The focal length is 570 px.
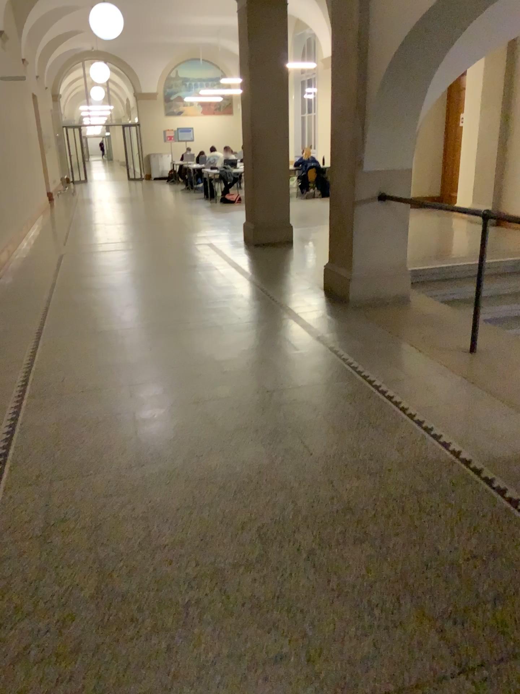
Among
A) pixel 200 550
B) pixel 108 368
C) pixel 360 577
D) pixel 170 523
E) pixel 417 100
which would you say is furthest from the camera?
pixel 417 100

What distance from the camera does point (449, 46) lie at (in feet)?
13.7

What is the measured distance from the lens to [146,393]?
346 centimetres

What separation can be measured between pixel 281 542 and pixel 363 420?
3.51 ft

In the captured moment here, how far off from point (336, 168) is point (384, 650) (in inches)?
158

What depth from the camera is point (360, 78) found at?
4.60 meters

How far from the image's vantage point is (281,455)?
2750 millimetres

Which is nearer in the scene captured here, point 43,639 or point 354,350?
point 43,639

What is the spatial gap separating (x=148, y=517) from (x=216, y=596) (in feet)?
1.76

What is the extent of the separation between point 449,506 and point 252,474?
2.80 feet

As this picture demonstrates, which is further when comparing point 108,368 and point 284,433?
point 108,368

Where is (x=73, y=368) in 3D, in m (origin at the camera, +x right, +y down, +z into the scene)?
(-1.25, 0.20, 3.86)

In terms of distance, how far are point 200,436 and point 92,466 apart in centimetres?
55

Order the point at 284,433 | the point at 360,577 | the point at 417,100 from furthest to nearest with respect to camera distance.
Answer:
the point at 417,100
the point at 284,433
the point at 360,577

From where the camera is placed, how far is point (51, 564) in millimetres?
2086

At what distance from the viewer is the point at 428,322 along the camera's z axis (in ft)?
14.9

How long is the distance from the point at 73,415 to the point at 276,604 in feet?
5.91

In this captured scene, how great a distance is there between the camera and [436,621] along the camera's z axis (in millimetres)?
1780

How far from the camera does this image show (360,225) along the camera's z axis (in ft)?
16.3

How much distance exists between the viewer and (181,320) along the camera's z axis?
187 inches

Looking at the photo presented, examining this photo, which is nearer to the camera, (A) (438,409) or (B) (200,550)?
(B) (200,550)

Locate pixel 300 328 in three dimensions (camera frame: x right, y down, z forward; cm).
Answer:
(33, -9, 450)

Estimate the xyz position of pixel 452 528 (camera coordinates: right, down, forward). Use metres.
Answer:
(0.74, 0.72, 2.19)
